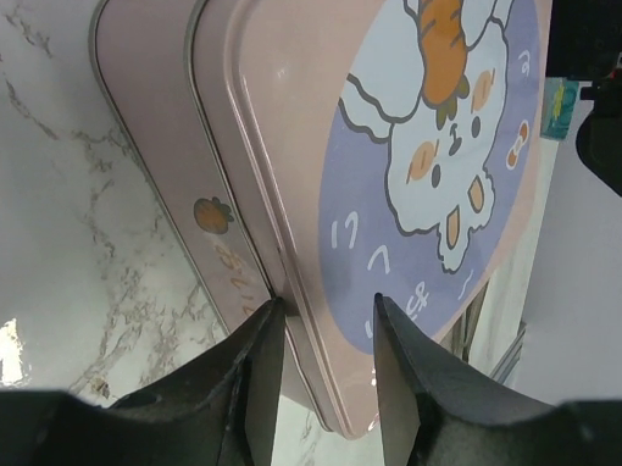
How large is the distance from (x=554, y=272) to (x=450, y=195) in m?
0.688

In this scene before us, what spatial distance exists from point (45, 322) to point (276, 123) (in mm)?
91

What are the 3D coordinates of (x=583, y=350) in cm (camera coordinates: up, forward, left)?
(-20.2, 79.0, -46.9)

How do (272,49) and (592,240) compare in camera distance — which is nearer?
(272,49)

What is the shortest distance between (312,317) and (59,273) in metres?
0.075

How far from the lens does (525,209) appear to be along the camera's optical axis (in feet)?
0.910

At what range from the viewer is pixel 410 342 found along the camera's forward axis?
0.102 metres

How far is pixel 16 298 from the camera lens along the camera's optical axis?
133mm

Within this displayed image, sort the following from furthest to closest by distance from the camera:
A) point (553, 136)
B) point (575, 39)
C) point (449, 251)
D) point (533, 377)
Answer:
point (533, 377)
point (553, 136)
point (575, 39)
point (449, 251)

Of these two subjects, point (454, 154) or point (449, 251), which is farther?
point (449, 251)

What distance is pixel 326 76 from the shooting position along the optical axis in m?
0.120

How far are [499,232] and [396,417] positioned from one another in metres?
0.187

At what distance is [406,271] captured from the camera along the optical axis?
183 mm

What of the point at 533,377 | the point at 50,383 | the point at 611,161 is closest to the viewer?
the point at 50,383

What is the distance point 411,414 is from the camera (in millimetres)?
74

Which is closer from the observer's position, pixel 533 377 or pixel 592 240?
pixel 592 240

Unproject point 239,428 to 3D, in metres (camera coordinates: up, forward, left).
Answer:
(-0.032, 0.077, 0.012)

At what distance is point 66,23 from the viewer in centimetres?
12.8

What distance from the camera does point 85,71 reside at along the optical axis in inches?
5.31

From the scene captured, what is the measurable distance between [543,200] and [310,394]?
0.646 metres

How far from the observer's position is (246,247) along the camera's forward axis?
5.49 inches

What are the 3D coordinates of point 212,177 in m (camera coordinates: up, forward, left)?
(0.015, 0.128, 0.026)

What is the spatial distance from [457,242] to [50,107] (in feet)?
0.540
